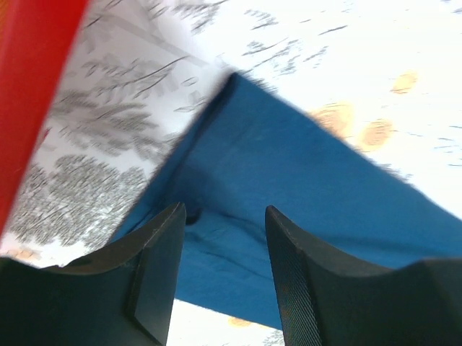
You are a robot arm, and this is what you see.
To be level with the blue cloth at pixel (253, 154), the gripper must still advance 5 centimeters.
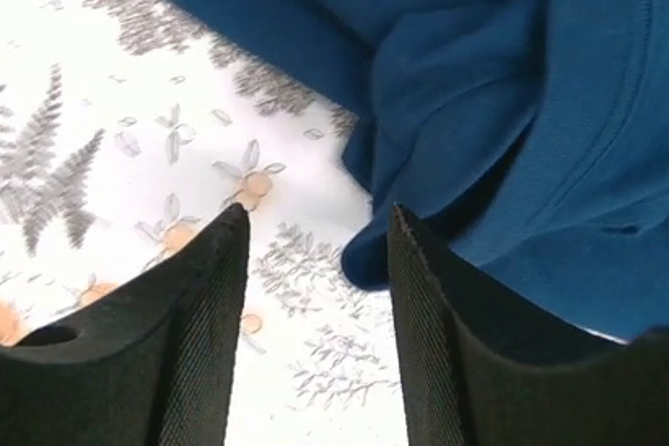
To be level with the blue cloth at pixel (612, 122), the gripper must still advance 2 centimeters.
